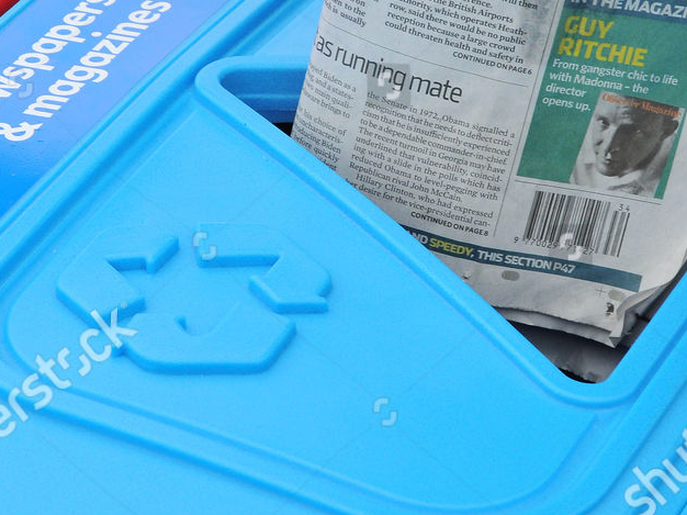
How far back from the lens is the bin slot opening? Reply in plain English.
Seen from the camera, the bin slot opening lies at a depth of 107.6 centimeters.
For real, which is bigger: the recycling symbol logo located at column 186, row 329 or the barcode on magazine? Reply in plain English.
If the recycling symbol logo located at column 186, row 329 and the barcode on magazine were placed side by side, the bigger would be the recycling symbol logo.
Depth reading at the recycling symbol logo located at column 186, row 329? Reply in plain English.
The camera sees the recycling symbol logo located at column 186, row 329 at a depth of 95.0 centimeters.
